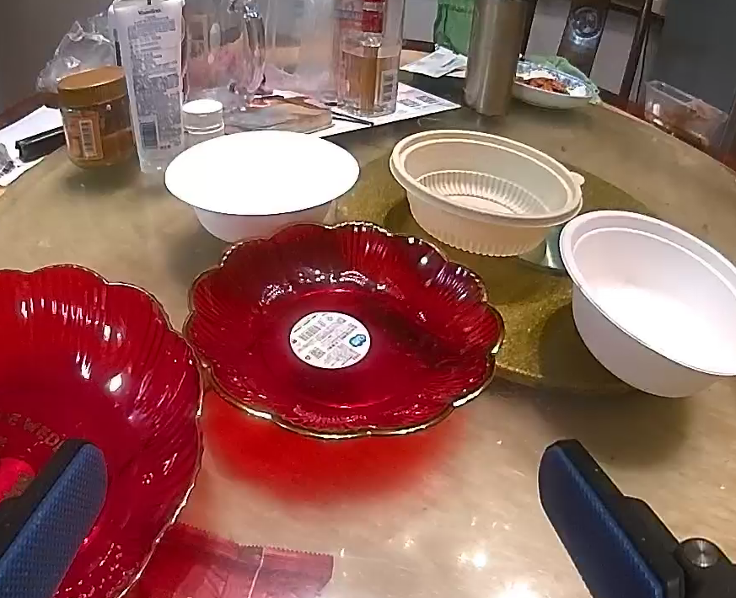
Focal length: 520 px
What's the as-the-crow-flies distance from the surface at column 260, row 194 to the round table at pixel column 410, row 521 (inches)? A rough figure will do.
9 inches.
I need to know: is the surface at column 137, row 72 nearer the camera than the round table at pixel column 410, row 521 is? Write 1 for yes and 0 for no.
0
What's the spatial distance between the surface at column 505, row 4 and the surface at column 295, row 383 (inches)? A rough figure will do.
20 inches.
Tell me how far into the scene the surface at column 260, row 194 sits, measured from the camera. Give it in inches. A rough figure will do.
14 inches.
Does the surface at column 295, row 383 lie farther from the camera than the surface at column 303, row 283? Write 1 for yes and 0 for no.
0
